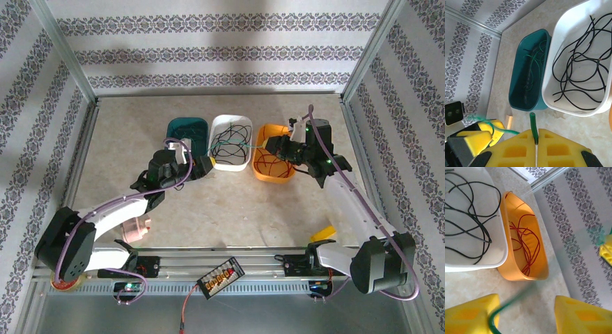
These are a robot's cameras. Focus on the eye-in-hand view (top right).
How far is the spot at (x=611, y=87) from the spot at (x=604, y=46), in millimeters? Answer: It comes to 129mm.
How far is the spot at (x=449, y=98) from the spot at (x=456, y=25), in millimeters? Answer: It comes to 396mm.
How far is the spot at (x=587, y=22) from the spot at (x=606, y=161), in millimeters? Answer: It comes to 315mm.
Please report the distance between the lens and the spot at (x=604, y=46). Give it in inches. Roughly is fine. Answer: The spot at (x=604, y=46) sits about 12in away.
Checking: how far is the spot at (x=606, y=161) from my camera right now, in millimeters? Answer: Close to 248mm.
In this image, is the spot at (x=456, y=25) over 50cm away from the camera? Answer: Yes
